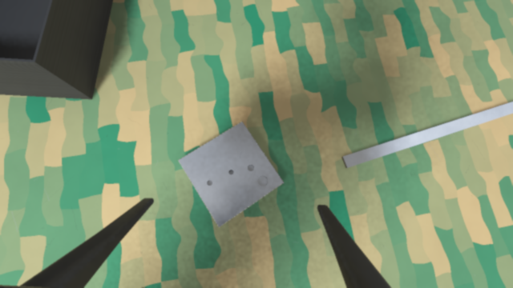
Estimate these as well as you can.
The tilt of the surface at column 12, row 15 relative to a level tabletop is 0 deg.
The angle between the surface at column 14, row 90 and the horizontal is 90 deg.
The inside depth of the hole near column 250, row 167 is 4 mm.
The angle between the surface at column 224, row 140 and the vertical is 90 deg.
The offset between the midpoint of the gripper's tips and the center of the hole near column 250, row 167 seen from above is 36 mm.
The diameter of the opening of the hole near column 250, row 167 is 7 mm.
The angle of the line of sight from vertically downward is 13 deg.
